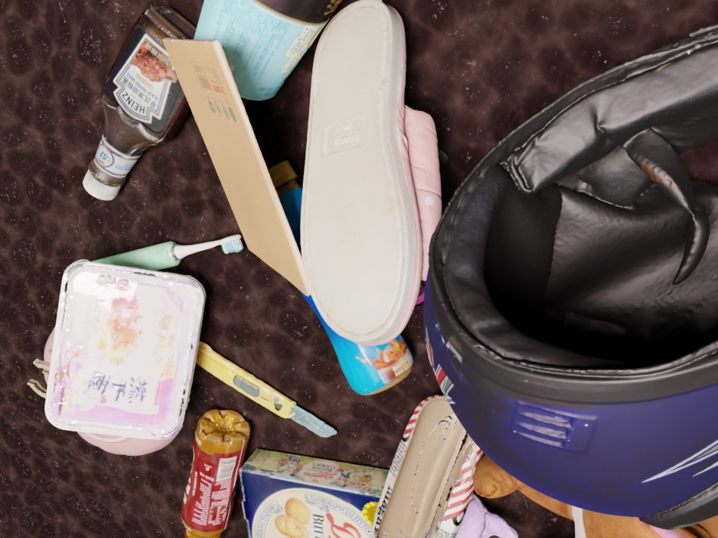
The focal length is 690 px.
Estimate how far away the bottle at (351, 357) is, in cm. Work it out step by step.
Endpoints: (276, 164), (390, 388)
Actual span ≈ 22.6 cm
Span in pixels = √((390 − 276)² + (388 − 164)²) = 251 px
Depth = focal length × actual span ÷ span in pixels = 690 × 22.6 ÷ 251 = 62.1 cm
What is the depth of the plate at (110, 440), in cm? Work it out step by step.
Endpoints: (45, 342), (165, 447)
Actual span ≈ 18.2 cm
Span in pixels = √((165 − 45)² + (447 − 342)²) = 159 px
Depth = focal length × actual span ÷ span in pixels = 690 × 18.2 ÷ 159 = 79.0 cm
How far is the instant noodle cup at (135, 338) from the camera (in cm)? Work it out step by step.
Endpoints: (136, 268), (112, 435)
Actual span ≈ 17.2 cm
Span in pixels = √((136 − 112)² + (435 − 268)²) = 169 px
Depth = focal length × actual span ÷ span in pixels = 690 × 17.2 ÷ 169 = 70.2 cm
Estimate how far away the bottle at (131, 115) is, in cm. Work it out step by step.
Endpoints: (155, 6), (113, 199)
Actual span ≈ 18.7 cm
Span in pixels = √((155 − 113)² + (199 − 6)²) = 198 px
Depth = focal length × actual span ÷ span in pixels = 690 × 18.7 ÷ 198 = 65.2 cm
